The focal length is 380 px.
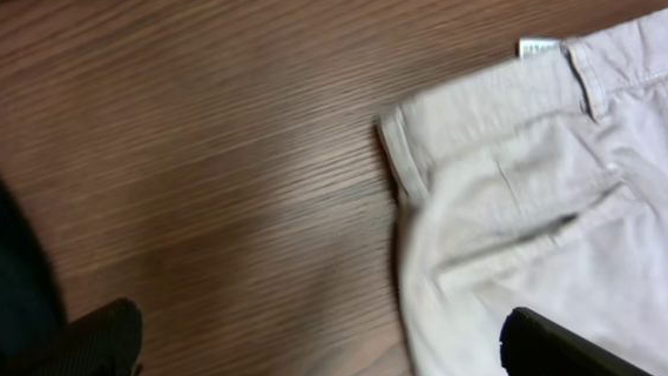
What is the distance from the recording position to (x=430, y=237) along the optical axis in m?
0.239

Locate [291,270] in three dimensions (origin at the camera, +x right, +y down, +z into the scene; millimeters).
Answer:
(-26, 51, 233)

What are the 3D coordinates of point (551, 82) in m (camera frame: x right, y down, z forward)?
(0.142, -0.069, 0.250)

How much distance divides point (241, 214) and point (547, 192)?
0.196 m

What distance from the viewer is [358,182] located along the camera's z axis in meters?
0.240

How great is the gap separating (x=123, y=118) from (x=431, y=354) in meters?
0.238

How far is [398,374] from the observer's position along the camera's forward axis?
240mm

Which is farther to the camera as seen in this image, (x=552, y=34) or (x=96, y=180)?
(x=552, y=34)

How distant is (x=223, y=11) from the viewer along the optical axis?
0.761 ft

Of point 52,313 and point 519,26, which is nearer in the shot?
point 52,313

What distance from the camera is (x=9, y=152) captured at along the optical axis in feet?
0.706

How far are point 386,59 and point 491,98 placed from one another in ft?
0.235

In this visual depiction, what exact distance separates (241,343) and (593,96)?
0.903 feet

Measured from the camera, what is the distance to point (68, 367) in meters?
0.068

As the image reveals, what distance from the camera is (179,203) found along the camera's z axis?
0.226 meters

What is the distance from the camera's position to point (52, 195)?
0.714 feet

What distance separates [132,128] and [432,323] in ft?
0.722

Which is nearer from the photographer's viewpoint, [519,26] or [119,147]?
[119,147]

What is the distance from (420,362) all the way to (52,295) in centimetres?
22.1

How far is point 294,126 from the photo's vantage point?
236mm

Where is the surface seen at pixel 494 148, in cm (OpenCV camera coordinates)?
(10.3, -2.5, 24.7)
